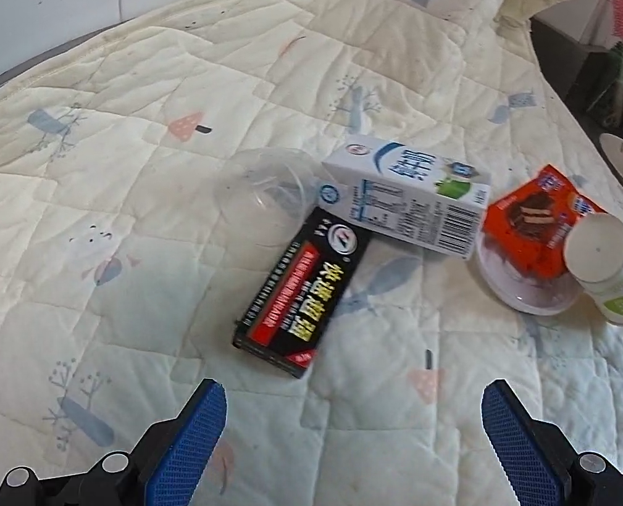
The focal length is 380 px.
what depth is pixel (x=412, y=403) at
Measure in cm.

19.8cm

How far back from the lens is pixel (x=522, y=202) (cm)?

27.2cm

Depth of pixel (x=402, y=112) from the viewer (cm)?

34.1cm

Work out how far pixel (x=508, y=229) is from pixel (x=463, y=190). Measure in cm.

7.4cm

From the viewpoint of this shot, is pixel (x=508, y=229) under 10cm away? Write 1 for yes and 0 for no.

0

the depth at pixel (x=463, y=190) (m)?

0.218m

